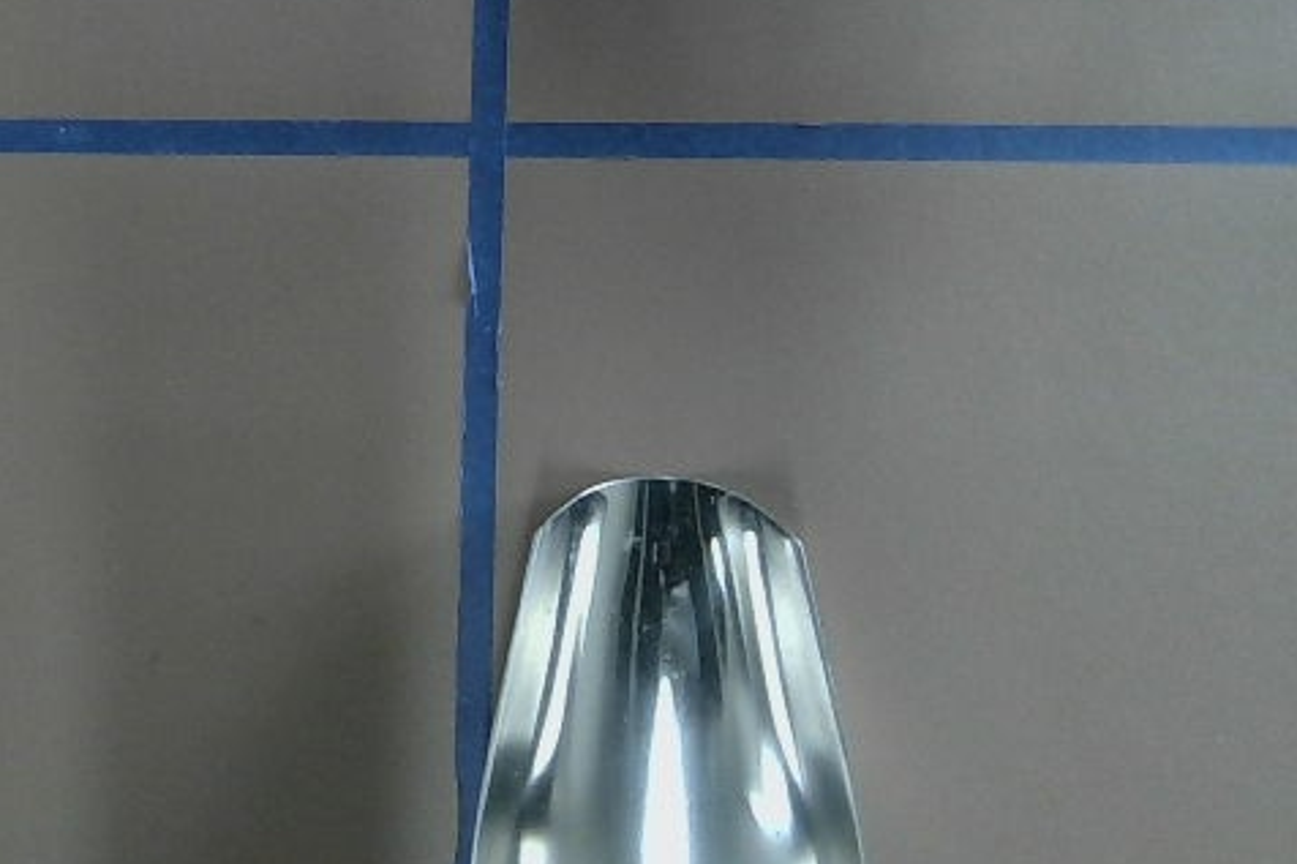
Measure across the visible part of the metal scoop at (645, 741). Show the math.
True size ~ 9.2 cm
Opposite edges: (491, 741), (840, 741)
Apparent size = 840 - 491 = 349 px
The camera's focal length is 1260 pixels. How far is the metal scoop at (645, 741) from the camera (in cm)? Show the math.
Distance from the camera = focal length * true size / apparent size = 1260 * 9.2 / 349 = 33.2 cm
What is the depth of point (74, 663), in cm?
36.3
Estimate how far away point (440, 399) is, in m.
0.35
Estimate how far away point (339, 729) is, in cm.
35.8
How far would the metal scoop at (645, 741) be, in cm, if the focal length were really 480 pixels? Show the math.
Distance from the camera = focal length * true size / apparent size = 480 * 9.2 / 349 = 12.7 cm
